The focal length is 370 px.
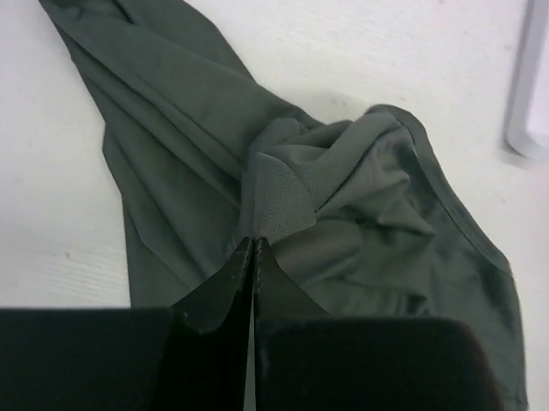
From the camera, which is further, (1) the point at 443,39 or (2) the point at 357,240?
(1) the point at 443,39

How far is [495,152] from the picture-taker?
1.053ft

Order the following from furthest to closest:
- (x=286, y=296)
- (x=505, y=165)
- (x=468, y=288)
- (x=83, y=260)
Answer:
1. (x=505, y=165)
2. (x=468, y=288)
3. (x=83, y=260)
4. (x=286, y=296)

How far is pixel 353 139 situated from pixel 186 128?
0.363 feet

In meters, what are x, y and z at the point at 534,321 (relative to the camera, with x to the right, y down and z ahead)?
(0.238, 0.106, 0.332)

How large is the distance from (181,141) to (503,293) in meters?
0.284

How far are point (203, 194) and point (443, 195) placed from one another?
18.2 centimetres

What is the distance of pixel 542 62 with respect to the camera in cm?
30.5

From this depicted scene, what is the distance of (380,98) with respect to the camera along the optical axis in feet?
0.982

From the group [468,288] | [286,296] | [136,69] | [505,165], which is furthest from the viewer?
[505,165]

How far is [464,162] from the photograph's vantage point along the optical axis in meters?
0.315

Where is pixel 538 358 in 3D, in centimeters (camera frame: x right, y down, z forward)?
(24.2, 14.1, 33.4)

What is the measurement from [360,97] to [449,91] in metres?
0.082

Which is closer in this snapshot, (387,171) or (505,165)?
(387,171)

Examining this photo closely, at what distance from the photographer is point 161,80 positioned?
0.775 feet

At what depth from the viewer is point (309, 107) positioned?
0.288 m

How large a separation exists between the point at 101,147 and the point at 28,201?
0.062 meters

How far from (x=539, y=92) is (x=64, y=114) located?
0.376 m

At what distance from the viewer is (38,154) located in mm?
251

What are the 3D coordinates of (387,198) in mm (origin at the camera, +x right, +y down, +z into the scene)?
(79, -5, 256)

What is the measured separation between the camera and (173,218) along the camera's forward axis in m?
0.250

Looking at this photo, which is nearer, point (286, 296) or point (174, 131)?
point (286, 296)

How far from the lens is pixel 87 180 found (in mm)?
257
